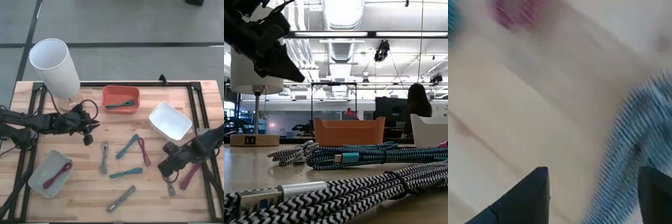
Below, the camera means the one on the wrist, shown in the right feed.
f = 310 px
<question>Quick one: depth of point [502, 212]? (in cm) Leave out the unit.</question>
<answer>7.1</answer>
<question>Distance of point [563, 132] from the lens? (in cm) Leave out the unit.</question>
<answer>15.6</answer>
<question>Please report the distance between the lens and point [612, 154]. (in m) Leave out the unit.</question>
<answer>0.147</answer>
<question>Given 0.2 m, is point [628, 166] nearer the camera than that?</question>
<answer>yes</answer>
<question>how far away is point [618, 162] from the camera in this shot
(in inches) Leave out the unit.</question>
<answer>5.7</answer>
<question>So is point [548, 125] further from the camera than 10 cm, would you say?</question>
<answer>yes</answer>
